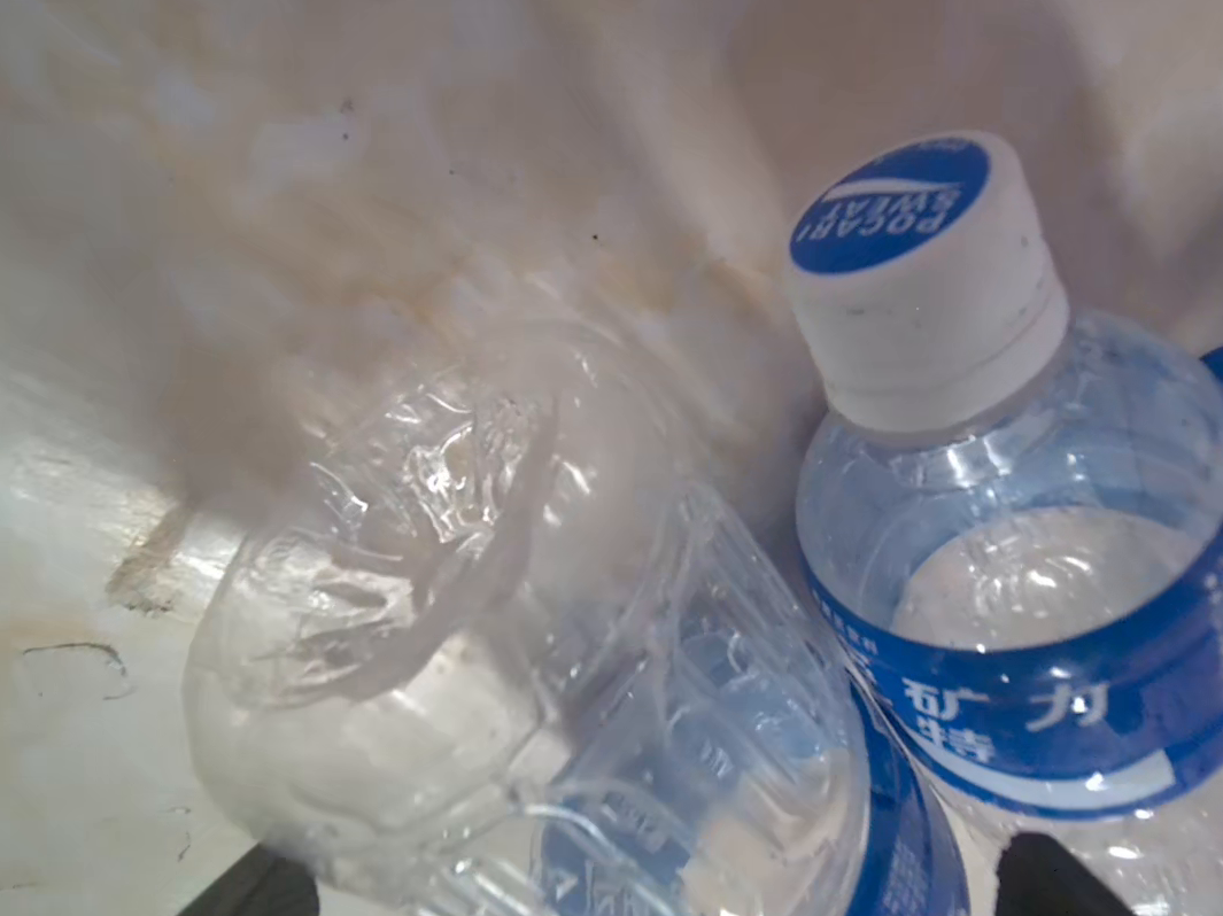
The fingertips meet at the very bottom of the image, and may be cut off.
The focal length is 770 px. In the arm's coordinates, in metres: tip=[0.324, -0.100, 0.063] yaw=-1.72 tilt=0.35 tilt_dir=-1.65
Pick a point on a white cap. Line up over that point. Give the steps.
White cap: at (929, 305)
Where the gripper would land: (537, 617)
Error right in the image ≈ 0.038 m
Error up in the image ≈ 0.063 m
Image right, in the arm's axes = (cos(yaw), sin(yaw)) = (cos(-1.72), sin(-1.72)) = (-0.149, -0.989)
Image up, in the arm's axes = (-sin(yaw), cos(yaw)) = (0.989, -0.149)
Move = error right · image right + error up · image up = 0.038 · (-0.149, -0.989) + 0.063 · (0.989, -0.149) = (0.057, -0.047) m
Target = tip + move = (0.324, -0.100) + (0.057, -0.047) = (0.381, -0.147) m
Distance to move = √(0.057² + (-0.047)²) = 0.074 m
Lined up to begin with (within 0.02 m)? 0.074 ≥ 0.02, so no
